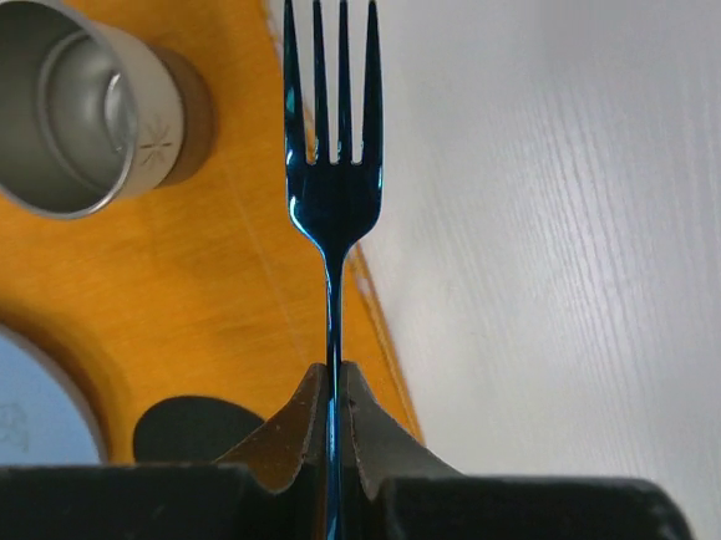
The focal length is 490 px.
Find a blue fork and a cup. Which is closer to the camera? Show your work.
Blue fork: pixel (331, 195), depth ≈ 12.9 cm
Cup: pixel (75, 117), depth ≈ 23.1 cm
Comparison: 12.9 < 23.1
Closer to the camera: blue fork
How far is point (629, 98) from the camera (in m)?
0.21
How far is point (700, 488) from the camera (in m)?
0.27
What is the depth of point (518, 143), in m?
0.23
